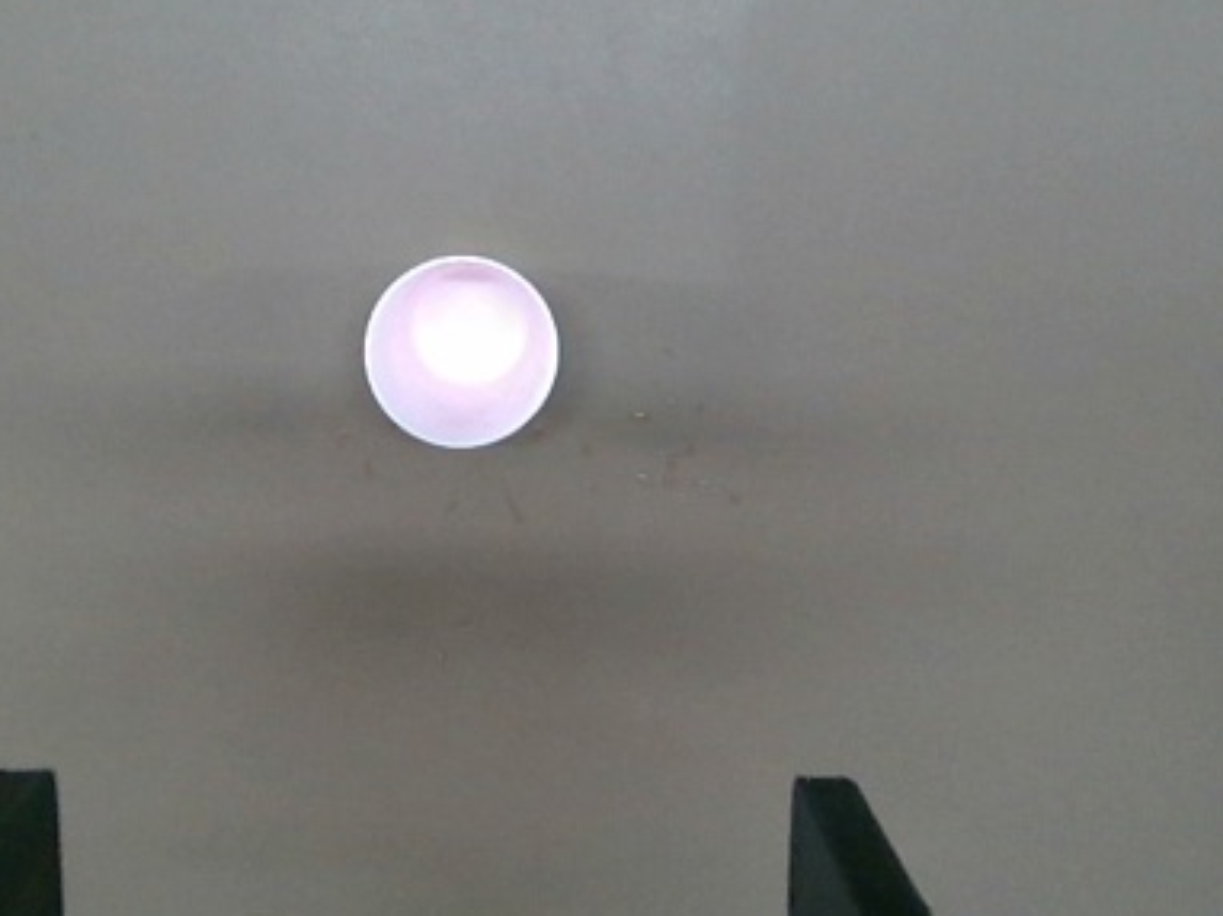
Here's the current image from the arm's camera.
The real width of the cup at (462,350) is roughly 8.2 cm.
